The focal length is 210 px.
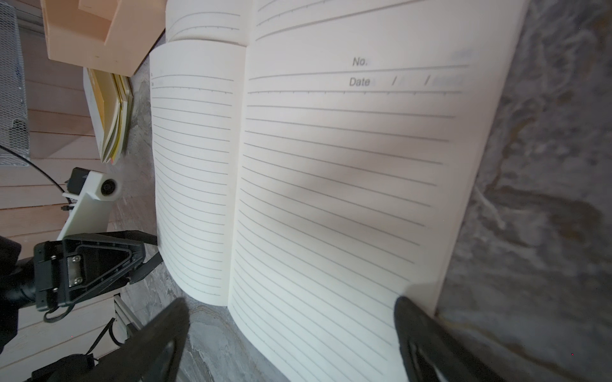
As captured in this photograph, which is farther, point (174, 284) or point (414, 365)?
point (174, 284)

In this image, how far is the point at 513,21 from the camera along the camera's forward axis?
69mm

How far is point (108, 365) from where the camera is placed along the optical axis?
0.060 meters

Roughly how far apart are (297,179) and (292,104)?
42 millimetres

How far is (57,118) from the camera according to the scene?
574 mm

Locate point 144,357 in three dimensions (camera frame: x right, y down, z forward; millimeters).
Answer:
(-46, 49, 66)

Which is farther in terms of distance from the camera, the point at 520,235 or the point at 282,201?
the point at 282,201

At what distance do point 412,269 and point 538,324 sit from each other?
38mm

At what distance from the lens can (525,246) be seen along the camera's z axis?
0.236 ft

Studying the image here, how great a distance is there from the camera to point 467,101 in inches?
3.07

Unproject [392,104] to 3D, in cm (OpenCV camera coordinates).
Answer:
(4.3, -3.4, 9.4)

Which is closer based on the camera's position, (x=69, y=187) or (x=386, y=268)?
(x=386, y=268)

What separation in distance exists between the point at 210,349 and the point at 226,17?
0.296 metres

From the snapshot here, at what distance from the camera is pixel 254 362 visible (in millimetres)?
182

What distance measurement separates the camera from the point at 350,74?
105 millimetres

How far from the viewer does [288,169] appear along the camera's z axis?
0.137 meters

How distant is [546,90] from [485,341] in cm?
8.3

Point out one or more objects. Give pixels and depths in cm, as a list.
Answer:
- notebook [330, 182]: 11.8 cm
